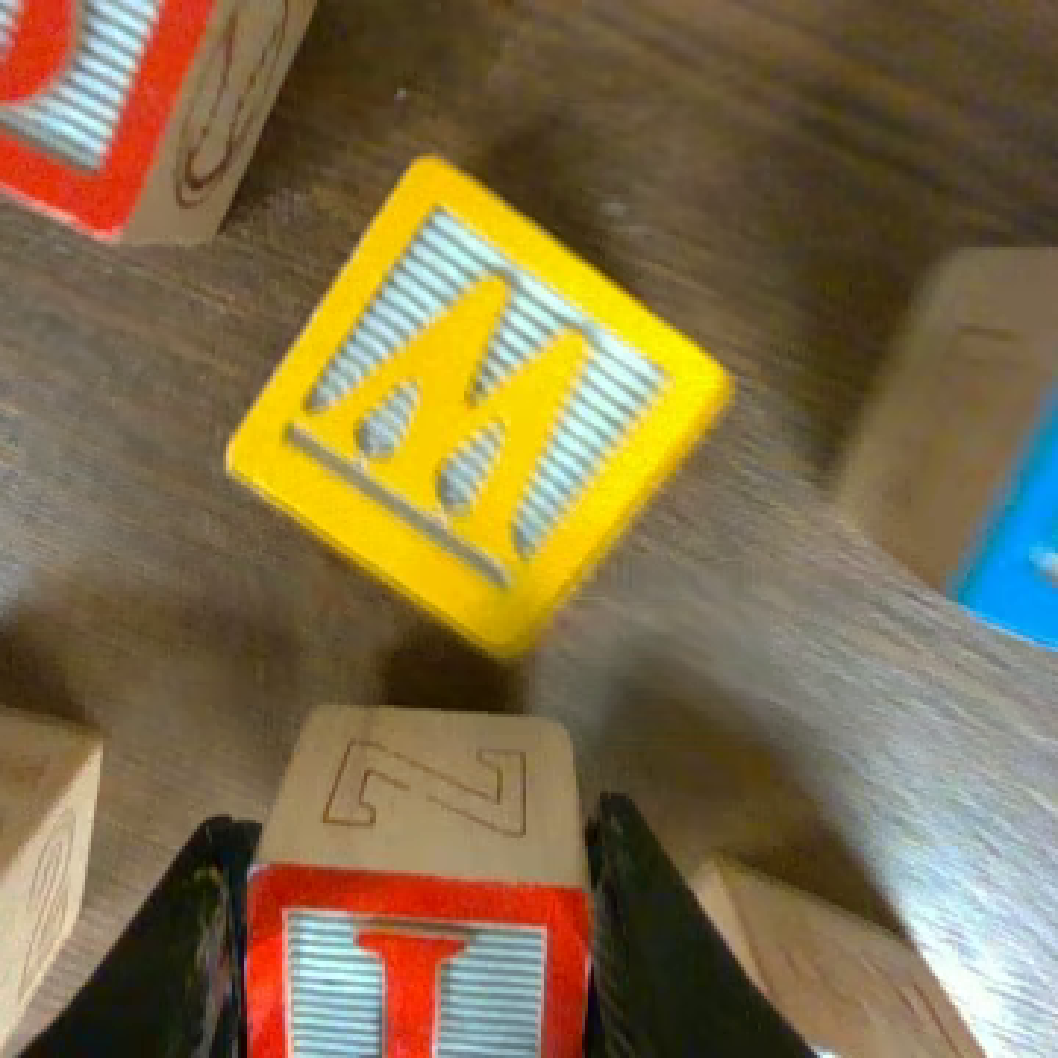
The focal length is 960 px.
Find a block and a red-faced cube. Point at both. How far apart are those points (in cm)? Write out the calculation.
Block: at (489, 401), depth ≈ 7.6 cm
Red-faced cube: at (415, 921), depth ≈ 7.5 cm
Gap across the image ≈ 4.1 cm
Depth gap = 7.6 - 7.5 = 0.1 cm
Distance = √(gap across the image² + depth gap²) = √(4.1² + 0.1²) = 4.1 cm
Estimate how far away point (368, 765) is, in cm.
9.2
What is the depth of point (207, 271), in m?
0.104
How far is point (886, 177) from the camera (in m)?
0.096
